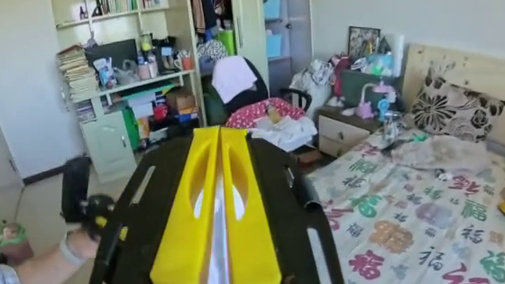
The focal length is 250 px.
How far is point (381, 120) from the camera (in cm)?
164.9
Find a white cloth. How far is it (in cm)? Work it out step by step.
Location: (232, 75)
Edge pixels: (220, 60), (241, 92)
Apparent size = √((241 - 220)² + (92 - 60)²) = 38 px
Physical size ≈ 28.1 cm
Depth = focal length × physical size / apparent size = 250 × 28.1 / 38 = 184.9 cm
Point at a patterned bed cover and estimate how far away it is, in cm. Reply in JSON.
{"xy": [430, 259], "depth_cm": 64.6}
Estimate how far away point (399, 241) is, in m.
0.763
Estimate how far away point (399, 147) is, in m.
1.340
